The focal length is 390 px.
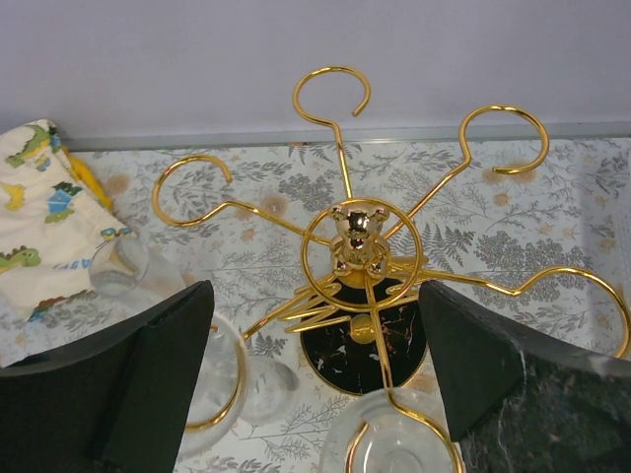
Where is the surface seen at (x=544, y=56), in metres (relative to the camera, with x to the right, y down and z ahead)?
(0.282, -0.230, 0.476)

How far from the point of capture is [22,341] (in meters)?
0.522

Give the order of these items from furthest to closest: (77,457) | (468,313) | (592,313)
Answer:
(592,313)
(468,313)
(77,457)

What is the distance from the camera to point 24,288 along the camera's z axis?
491 millimetres

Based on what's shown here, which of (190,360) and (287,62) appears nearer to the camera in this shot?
(190,360)

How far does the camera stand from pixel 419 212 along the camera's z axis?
538 mm

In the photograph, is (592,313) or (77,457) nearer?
(77,457)

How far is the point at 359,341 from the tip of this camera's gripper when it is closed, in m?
0.327

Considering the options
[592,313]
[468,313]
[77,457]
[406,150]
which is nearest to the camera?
[77,457]

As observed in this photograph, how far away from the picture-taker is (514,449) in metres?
0.080

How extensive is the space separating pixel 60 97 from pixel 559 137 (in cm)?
74.9

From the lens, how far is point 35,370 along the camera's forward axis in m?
0.066

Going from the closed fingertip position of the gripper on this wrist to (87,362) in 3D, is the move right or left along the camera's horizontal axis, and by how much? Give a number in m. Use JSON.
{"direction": "left", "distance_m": 0.044}

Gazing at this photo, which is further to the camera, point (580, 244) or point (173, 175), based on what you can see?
point (173, 175)

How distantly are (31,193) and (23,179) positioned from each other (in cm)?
2.9

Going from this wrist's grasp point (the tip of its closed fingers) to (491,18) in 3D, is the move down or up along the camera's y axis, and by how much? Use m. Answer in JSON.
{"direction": "up", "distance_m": 0.271}

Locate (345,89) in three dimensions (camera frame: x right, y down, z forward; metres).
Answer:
(0.038, -0.215, 0.544)

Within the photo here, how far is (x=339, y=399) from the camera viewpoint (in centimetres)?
45.4

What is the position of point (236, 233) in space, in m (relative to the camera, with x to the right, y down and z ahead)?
(-0.119, -0.011, 0.554)

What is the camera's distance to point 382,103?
1.871 feet

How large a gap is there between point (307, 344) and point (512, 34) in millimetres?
440

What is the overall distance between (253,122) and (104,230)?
10.84 inches

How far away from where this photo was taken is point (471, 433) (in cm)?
10.3

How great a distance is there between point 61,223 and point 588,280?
698mm

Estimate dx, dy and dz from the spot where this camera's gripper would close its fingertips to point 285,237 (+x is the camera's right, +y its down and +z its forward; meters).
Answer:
(-0.046, -0.023, 0.394)

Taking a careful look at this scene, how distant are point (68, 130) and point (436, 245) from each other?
0.628 metres

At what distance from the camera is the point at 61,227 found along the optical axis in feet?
1.731
